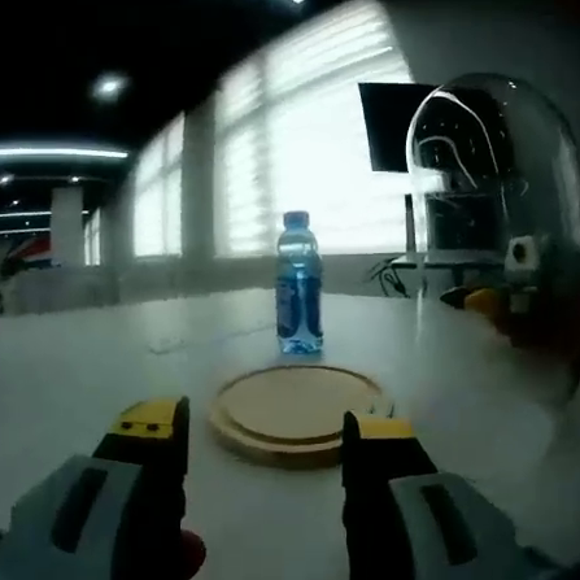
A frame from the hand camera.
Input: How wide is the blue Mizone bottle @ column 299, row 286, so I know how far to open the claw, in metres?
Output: 0.068m
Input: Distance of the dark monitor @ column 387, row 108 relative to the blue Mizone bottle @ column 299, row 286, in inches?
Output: 36.8in
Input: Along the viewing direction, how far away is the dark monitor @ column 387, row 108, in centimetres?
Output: 84.2cm
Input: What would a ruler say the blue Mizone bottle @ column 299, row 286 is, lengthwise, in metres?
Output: 0.215m
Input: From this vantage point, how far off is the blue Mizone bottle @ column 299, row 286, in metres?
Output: 0.398m
